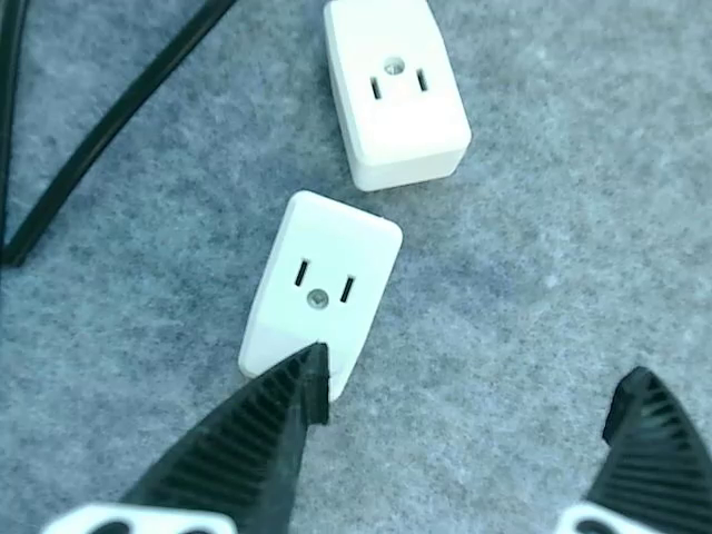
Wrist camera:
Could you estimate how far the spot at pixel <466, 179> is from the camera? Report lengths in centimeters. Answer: Close to 15.8 centimeters.
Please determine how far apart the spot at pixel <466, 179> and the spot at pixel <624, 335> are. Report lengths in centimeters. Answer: roughly 7.0 centimeters
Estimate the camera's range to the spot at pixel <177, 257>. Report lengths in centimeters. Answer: 14.8 centimeters.
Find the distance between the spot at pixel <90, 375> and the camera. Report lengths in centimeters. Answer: The spot at pixel <90, 375> sits about 14.3 centimeters away.
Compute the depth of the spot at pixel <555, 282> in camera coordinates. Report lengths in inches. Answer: The camera is 6.2 inches from the spot at pixel <555, 282>.
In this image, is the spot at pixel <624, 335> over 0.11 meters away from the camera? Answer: yep
